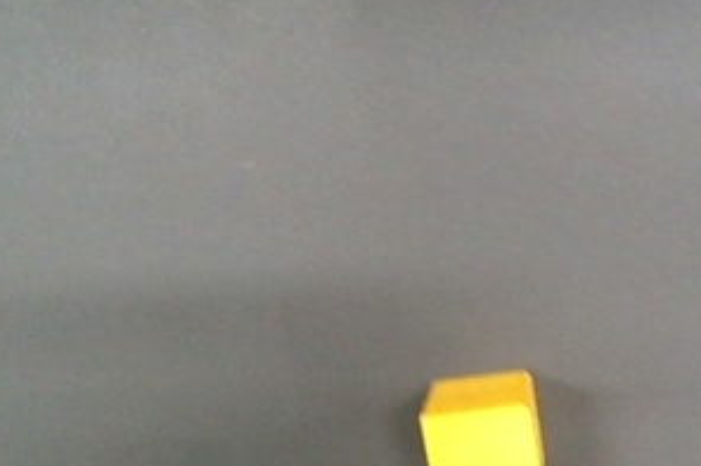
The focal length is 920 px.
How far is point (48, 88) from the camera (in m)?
0.44
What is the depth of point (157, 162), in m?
0.45
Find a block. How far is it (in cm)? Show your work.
Position in the image: (479, 422)
Edge pixels: (426, 450), (541, 436)
Size in pixels = √((541 - 426)² + (450 - 436)²) = 116 px
Physical size ≈ 5.3 cm
Depth = focal length · physical size / size in pixels = 920 · 5.3 / 116 = 42.0 cm
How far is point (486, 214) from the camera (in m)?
0.45
